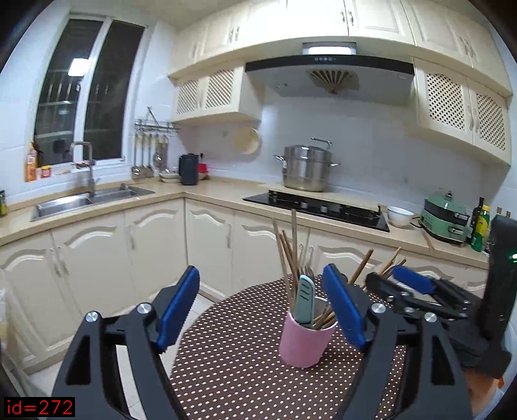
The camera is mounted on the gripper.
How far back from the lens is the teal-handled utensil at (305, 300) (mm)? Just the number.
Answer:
239
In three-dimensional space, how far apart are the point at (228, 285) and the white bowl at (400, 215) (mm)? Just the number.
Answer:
1076
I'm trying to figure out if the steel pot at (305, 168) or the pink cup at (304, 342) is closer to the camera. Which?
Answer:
pink cup
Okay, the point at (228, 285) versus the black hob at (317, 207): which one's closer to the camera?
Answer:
black hob at (317, 207)
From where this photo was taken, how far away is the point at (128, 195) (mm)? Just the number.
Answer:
1018
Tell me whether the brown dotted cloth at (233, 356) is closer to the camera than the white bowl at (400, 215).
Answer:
Yes
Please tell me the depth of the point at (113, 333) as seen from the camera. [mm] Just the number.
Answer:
61
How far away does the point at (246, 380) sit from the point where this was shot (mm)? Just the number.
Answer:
239
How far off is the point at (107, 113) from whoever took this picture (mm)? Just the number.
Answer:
1064
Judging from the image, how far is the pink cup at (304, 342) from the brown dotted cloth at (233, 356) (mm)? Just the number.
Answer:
135
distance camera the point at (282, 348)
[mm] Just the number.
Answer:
285
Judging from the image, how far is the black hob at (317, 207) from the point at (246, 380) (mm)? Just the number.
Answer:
843
